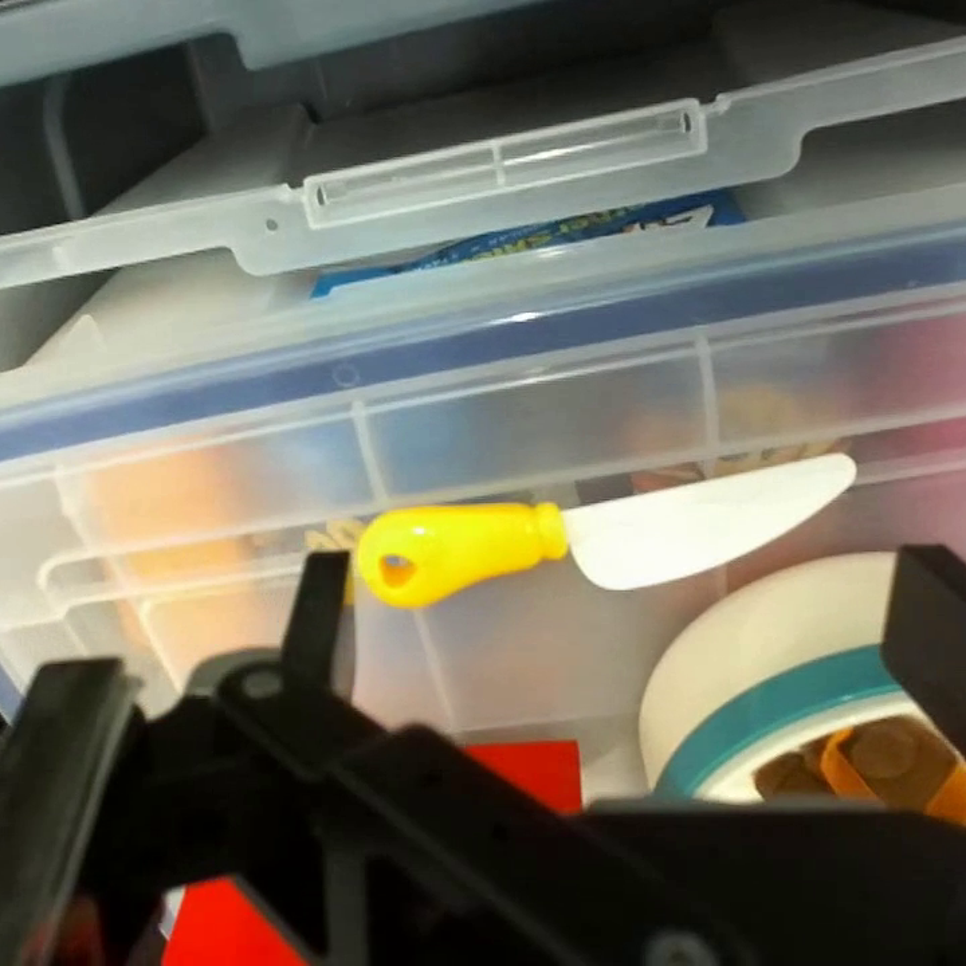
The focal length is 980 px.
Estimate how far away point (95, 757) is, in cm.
9.8
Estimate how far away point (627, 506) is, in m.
0.260
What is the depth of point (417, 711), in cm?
31.3
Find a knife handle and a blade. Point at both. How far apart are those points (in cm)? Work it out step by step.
Knife handle: at (435, 548), depth ≈ 25.7 cm
Blade: at (650, 538), depth ≈ 26.2 cm
Offset in the image plane ≈ 5.7 cm
Depth offset = 26.2 − 25.7 = 0.5 cm
Distance = √(offset in the image plane² + depth offset²) = √(5.7² + 0.5²) = 5.7 cm
